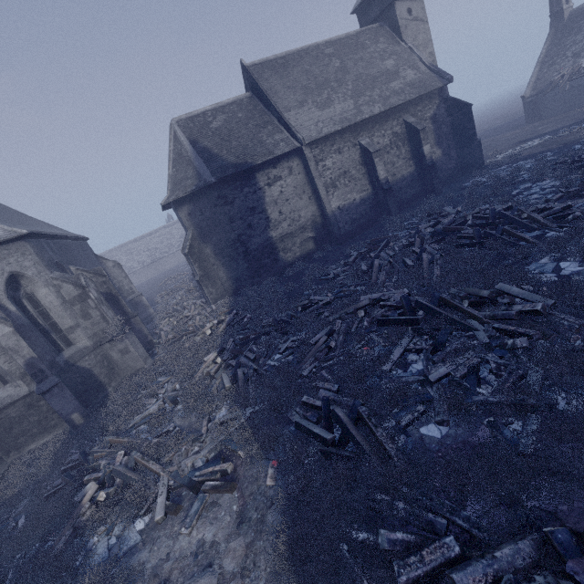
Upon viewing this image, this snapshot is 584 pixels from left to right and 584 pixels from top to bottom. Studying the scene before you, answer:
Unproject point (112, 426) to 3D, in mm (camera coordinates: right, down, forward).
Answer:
(-6193, 4649, 10086)

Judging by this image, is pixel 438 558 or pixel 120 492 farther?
pixel 120 492

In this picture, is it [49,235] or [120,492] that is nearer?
[120,492]

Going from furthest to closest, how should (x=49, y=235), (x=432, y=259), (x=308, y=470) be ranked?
1. (x=49, y=235)
2. (x=432, y=259)
3. (x=308, y=470)

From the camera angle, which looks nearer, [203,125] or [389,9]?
[203,125]

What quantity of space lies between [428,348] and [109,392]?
43.7 feet

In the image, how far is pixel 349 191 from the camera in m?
20.2

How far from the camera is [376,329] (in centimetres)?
904

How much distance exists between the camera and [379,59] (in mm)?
21828

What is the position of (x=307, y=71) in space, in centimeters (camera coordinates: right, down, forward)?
(112, -1542, 2044)

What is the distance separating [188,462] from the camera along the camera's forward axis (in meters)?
7.19

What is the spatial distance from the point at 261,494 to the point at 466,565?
362 centimetres

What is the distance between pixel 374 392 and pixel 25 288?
13.9 metres

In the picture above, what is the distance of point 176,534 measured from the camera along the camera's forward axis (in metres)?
5.77

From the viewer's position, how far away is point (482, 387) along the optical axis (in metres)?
5.70

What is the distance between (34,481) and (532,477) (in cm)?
1292

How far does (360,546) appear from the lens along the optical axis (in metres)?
4.13

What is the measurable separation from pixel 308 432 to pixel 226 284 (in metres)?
15.2

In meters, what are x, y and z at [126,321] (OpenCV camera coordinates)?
(-9.12, 1.63, 16.08)

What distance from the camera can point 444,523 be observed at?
159 inches

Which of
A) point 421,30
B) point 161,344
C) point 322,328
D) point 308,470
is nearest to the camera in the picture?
point 308,470

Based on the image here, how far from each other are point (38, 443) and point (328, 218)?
18.7 meters

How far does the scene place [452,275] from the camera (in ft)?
31.1
